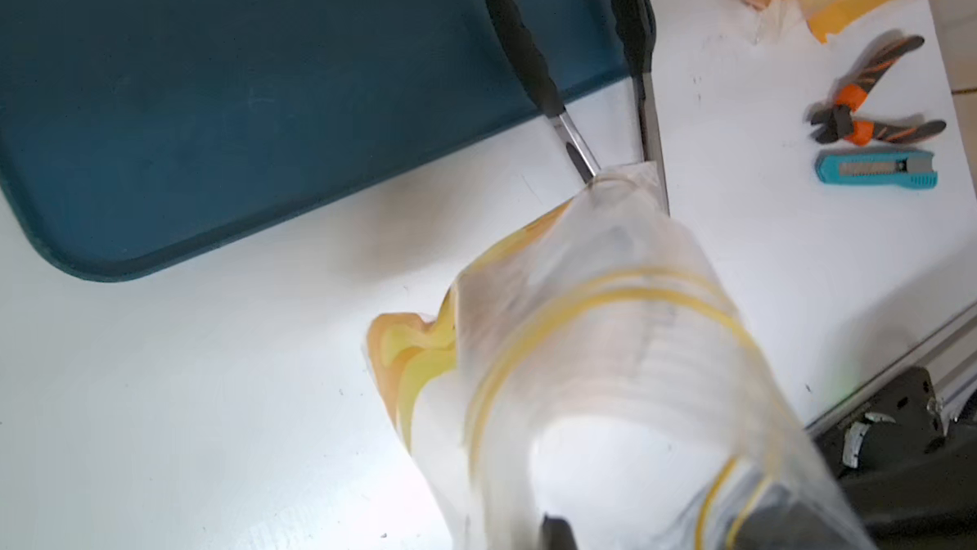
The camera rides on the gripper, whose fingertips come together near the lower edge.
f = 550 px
I need to center on the blue tray at 177,2. Shift left or right?

Left

Let me know the depth of the blue tray at 177,2. I need it in cm.

Approximately 27.9 cm

Tell me the up/down offset of the blue tray at 177,2 relative to the end effector's line of sight in the wrist image. I need it in cm.

Up 6.1 cm

